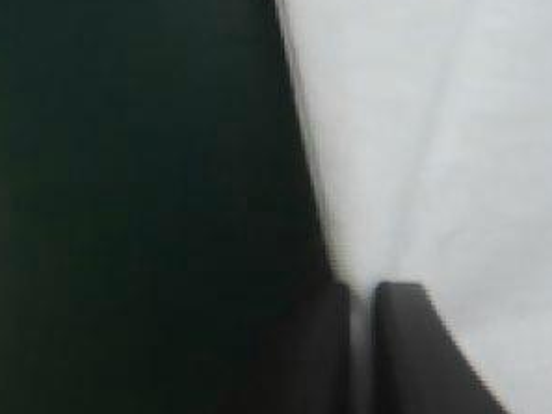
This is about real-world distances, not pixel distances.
- Measure how far point <398, 407> and point <324, 361> are from each other. A rough figure will do.
- 1 centimetre
- Distance of point <281, 362> relative to point <465, 381>? A rough figure will do.
- 2 centimetres
- From where this photo was taken, how far away is point <398, 407>? A rough figure will do.
- 9 centimetres
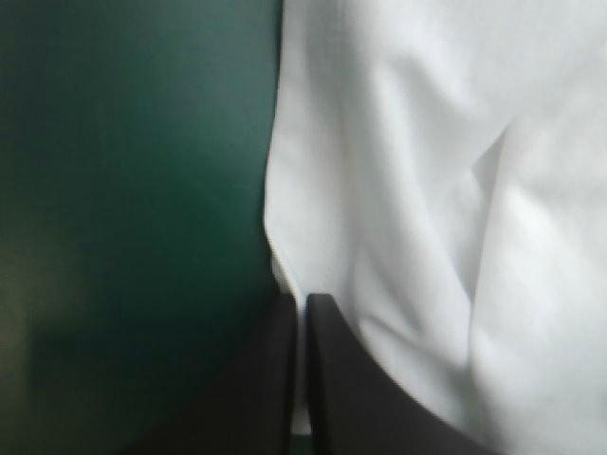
- Measure how far point <149, 346> and the white T-shirt @ <427, 190> are from each other. A rough figure will do.
- 8 centimetres
- Distance of point <75, 363> relative to point <348, 206>? A rough figure will do.
- 7 centimetres
- From where this photo was taken, how far away is point <348, 206>? A rough figure will do.
- 12 centimetres
